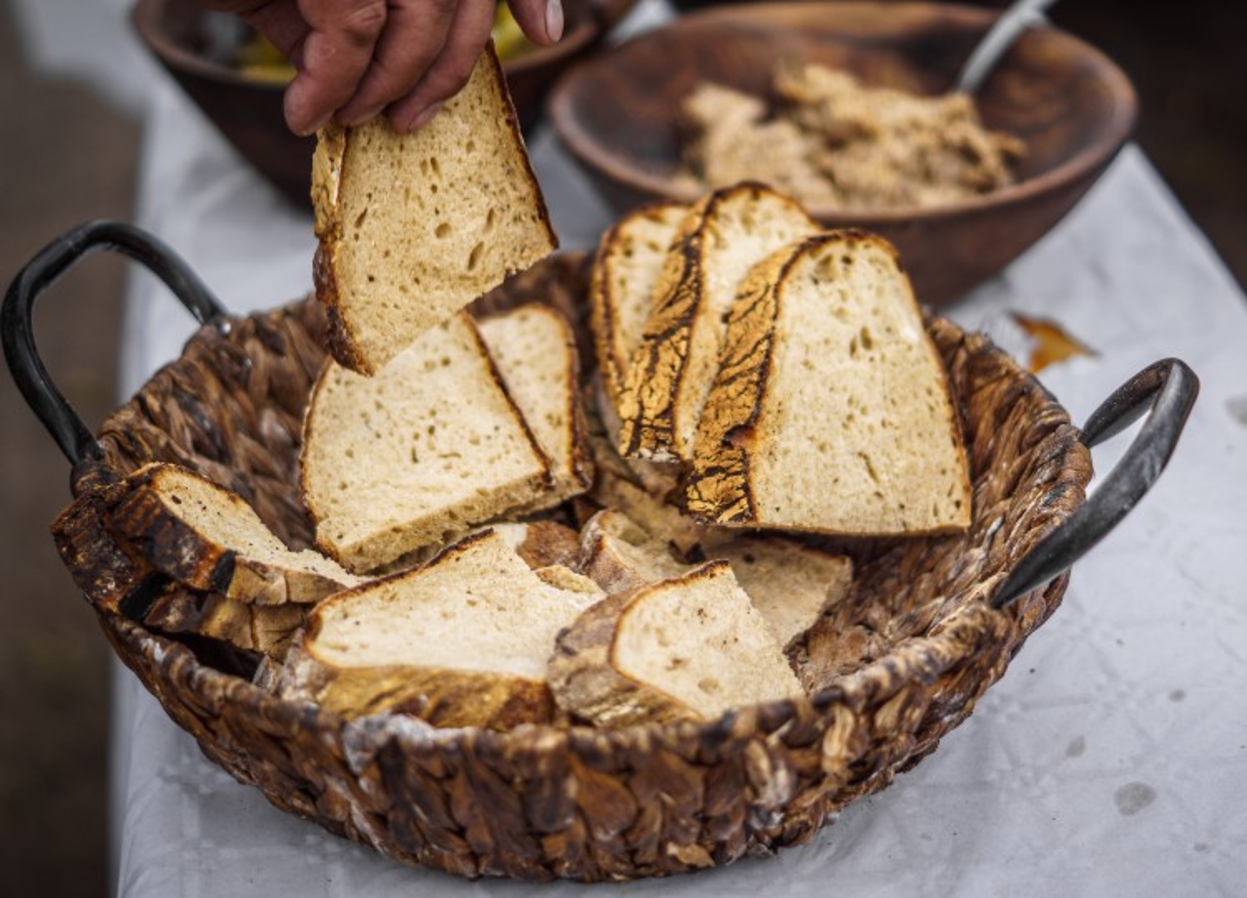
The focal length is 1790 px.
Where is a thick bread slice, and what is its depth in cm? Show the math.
Location: (423, 218)
Edge pixels: (330, 348), (509, 95)
Apparent size = √((509 − 330)² + (348 − 95)²) = 310 px
Actual size ≈ 11.6 cm
Depth = focal length × actual size ÷ apparent size = 1790 × 11.6 ÷ 310 = 67.0 cm
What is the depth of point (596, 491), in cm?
70.1
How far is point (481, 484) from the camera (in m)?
0.67
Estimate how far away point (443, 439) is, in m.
0.69
